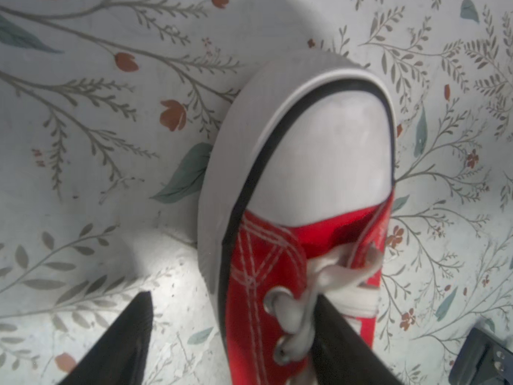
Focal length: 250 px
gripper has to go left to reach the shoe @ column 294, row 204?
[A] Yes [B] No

B

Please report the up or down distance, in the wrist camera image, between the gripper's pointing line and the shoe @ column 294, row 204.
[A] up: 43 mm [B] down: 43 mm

A

